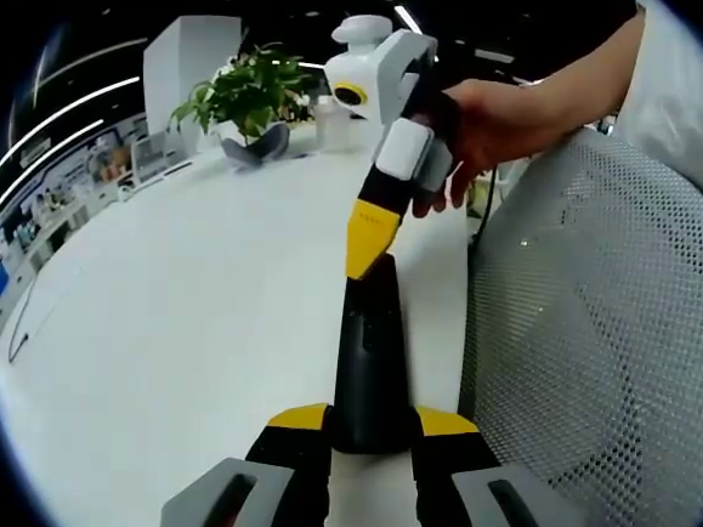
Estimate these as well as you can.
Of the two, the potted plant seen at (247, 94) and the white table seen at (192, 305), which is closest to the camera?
The white table.
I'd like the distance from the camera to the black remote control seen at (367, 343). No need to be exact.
13 centimetres.
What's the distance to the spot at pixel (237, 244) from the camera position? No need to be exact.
27 centimetres.
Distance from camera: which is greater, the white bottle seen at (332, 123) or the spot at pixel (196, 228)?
The white bottle seen at (332, 123).
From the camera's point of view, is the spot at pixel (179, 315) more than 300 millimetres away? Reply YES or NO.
NO.
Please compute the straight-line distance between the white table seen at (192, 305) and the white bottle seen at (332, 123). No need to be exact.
50 centimetres.
